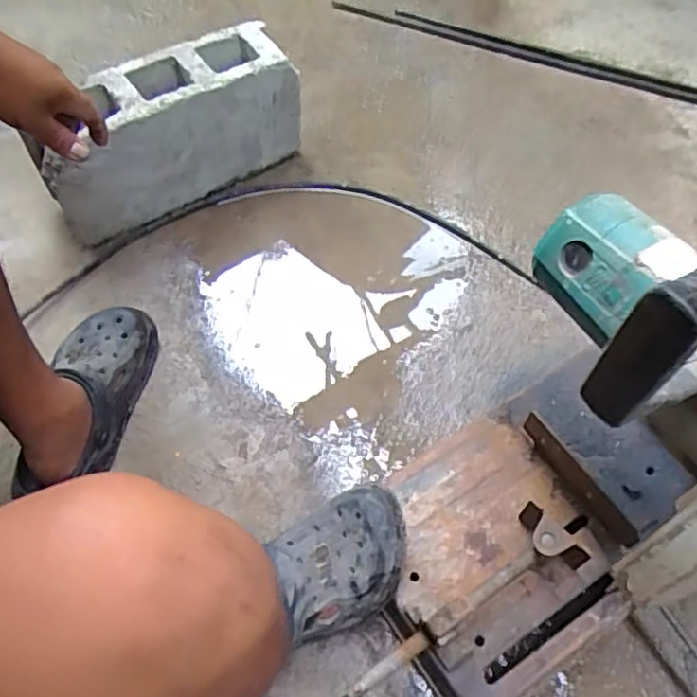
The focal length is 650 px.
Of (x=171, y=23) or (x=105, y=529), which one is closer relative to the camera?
(x=105, y=529)

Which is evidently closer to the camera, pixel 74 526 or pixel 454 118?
pixel 74 526

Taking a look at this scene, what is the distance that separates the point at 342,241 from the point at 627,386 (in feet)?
2.470

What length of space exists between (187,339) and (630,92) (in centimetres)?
93.3

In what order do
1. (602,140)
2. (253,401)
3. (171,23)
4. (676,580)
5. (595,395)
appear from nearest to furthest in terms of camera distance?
1. (595,395)
2. (676,580)
3. (253,401)
4. (602,140)
5. (171,23)

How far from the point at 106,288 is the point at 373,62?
703mm

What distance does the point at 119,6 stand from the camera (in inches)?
54.91

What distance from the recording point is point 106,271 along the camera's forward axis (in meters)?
0.975

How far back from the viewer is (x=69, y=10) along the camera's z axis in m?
1.431

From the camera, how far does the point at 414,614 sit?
2.165ft

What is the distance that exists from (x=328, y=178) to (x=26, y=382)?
24.60 inches

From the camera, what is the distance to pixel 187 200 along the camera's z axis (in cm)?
104.5

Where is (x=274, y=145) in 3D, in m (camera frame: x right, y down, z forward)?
(-0.121, -0.331, 1.058)

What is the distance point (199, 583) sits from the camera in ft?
0.918

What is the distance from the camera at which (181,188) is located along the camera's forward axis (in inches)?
40.75

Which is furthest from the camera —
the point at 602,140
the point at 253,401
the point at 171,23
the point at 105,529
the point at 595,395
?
the point at 171,23

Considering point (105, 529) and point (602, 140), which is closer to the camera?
point (105, 529)

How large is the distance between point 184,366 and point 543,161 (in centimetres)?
67.9

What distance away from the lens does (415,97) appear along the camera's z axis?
1231 mm

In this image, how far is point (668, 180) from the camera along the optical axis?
3.566ft

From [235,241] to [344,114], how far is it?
362 mm

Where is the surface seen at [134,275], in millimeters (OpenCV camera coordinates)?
(-323, -111, 979)

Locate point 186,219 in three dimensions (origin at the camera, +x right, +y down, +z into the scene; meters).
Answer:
(-0.259, -0.206, 1.035)
